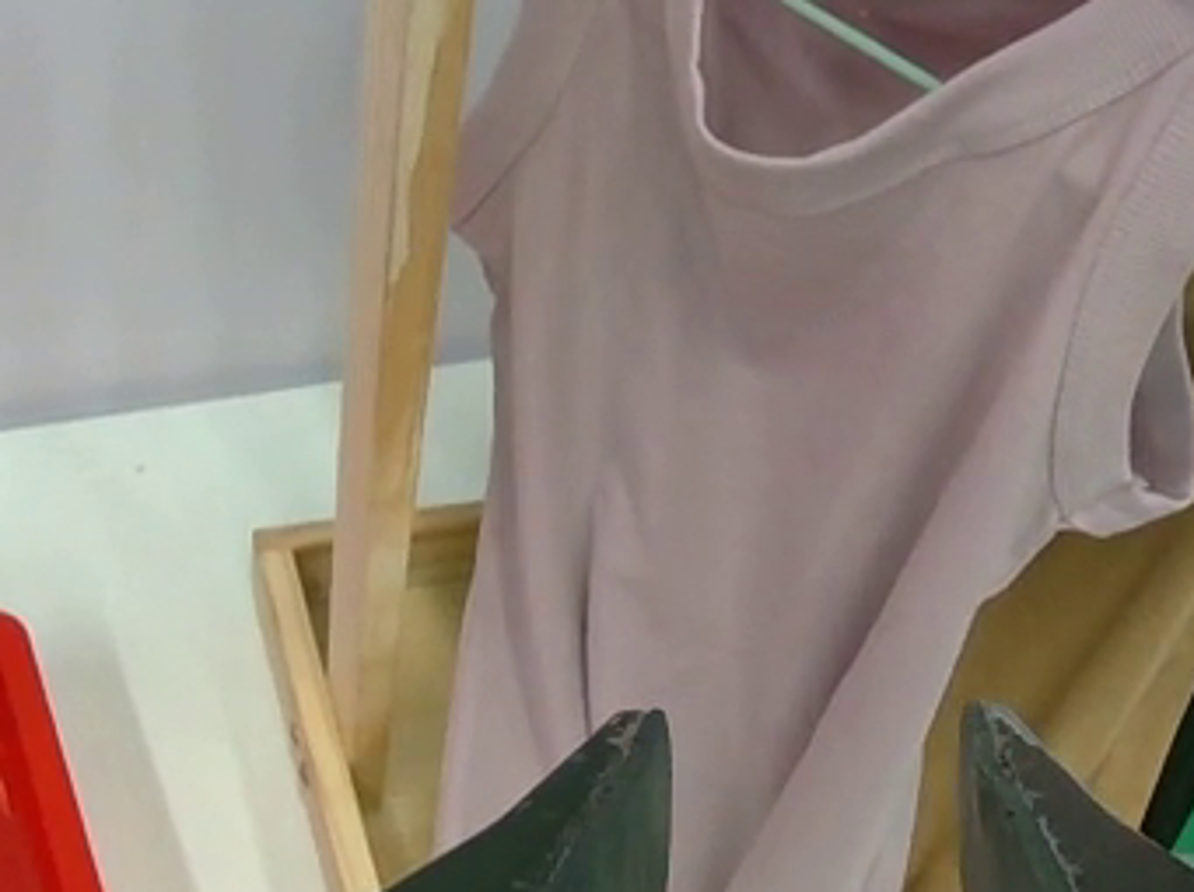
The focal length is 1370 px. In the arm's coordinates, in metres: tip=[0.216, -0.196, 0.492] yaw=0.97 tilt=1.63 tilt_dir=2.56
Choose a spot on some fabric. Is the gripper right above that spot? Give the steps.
Fabric: pixel (842, 348)
Where the gripper would land: below the picture
Offset right in the picture ≈ 0.046 m
Offset up in the picture ≈ 0.252 m
Picture right, in the arm's axes = (cos(yaw), sin(yaw)) = (cos(0.97), sin(0.97)) = (0.565, 0.825)
Picture up, in the arm's axes = (-sin(yaw), cos(yaw)) = (-0.825, 0.565)
Move = offset right × picture right + offset up × picture up = 0.046 × (0.565, 0.825) + 0.252 × (-0.825, 0.565) = (-0.182, 0.180) m
Goal = tip + move = (0.216, -0.196) + (-0.182, 0.180) = (0.034, -0.016) m
Length of the move = √((-0.182)² + 0.180²) = 0.256 m
Lined up (within 0.02 m)? 0.256 ≥ 0.02, so no
